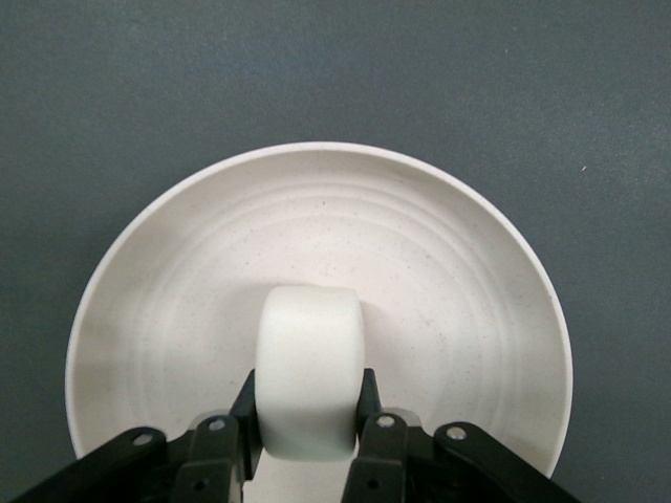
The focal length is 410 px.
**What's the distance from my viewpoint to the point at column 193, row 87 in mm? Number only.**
167

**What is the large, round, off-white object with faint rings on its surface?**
A plate or shallow dish

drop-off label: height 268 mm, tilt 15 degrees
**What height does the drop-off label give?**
268 mm

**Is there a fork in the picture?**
No, there is no fork in the picture.

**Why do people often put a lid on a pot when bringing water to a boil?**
A lid traps heat and steam, so the water boils sooner.

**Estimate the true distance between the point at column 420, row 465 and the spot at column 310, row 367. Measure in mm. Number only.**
46

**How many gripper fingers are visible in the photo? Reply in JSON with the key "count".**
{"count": 2}

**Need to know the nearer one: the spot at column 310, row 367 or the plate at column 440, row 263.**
spot at column 310, row 367

